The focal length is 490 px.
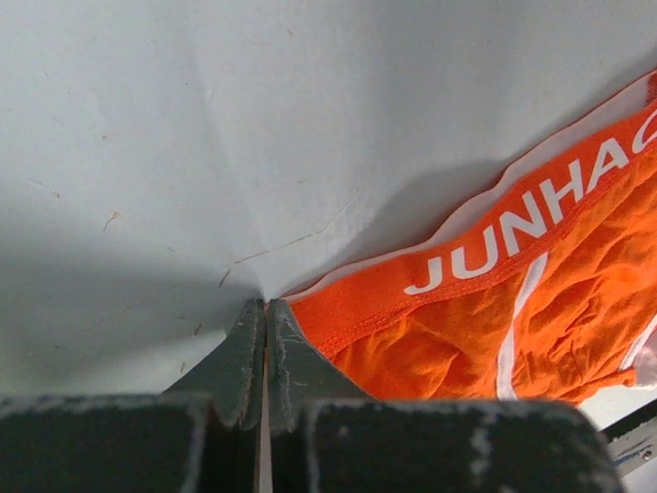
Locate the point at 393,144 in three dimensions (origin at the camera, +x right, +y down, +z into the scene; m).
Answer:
(0.018, -0.029, 0.141)

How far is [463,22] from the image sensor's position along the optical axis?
5.12 inches

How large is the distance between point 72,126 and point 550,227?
0.511ft

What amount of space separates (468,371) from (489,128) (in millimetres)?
98

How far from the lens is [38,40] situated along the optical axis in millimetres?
84

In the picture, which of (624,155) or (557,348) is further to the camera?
(557,348)

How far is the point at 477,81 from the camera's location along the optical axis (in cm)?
14.4

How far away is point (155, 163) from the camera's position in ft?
0.357

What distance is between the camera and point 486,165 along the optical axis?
167 mm

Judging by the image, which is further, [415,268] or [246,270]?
[415,268]

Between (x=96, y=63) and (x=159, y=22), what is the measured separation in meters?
0.015

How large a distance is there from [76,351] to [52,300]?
0.76 inches

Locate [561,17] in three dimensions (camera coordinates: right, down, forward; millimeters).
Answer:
(65, -65, 146)

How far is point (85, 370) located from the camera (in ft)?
0.431

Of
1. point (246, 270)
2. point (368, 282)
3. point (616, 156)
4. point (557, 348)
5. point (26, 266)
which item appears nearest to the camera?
point (26, 266)

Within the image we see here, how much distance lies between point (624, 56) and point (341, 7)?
4.31 inches

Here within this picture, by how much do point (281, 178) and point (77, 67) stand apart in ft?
0.182

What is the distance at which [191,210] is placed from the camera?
0.120 m

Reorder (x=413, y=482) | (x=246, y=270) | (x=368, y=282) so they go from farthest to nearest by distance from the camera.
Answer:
(x=368, y=282), (x=246, y=270), (x=413, y=482)

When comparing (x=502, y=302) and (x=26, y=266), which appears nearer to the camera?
(x=26, y=266)

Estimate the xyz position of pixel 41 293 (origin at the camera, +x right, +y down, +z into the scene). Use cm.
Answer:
(-7.0, 1.1, 11.2)

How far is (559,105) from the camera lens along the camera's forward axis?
0.549ft

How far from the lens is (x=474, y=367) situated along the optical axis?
202 mm
